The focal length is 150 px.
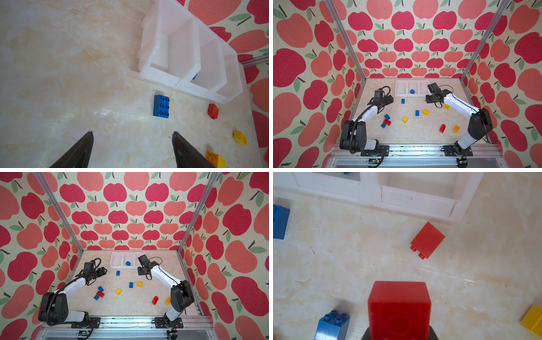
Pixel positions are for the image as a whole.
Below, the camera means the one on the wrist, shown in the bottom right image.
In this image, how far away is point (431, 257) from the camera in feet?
0.72

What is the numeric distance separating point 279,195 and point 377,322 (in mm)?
281

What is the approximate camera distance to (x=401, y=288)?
0.08m

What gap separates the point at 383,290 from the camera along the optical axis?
3.04 inches

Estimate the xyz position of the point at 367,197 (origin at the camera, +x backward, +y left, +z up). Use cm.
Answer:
(-18.4, 5.2, 7.2)

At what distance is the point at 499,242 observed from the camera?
0.22m

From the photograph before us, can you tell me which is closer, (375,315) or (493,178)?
(375,315)

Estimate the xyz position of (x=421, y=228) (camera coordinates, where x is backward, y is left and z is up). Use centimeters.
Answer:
(-22.1, -2.0, 3.9)

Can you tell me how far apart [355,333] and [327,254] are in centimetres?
12.2

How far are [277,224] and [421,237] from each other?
0.719ft

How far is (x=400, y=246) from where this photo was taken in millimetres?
222

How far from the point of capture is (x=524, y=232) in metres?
0.22

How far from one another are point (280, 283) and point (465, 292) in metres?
0.29

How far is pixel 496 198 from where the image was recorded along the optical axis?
0.22m

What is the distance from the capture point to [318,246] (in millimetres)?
224

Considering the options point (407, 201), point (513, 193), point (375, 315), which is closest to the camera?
point (375, 315)

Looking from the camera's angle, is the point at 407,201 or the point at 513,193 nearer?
the point at 407,201
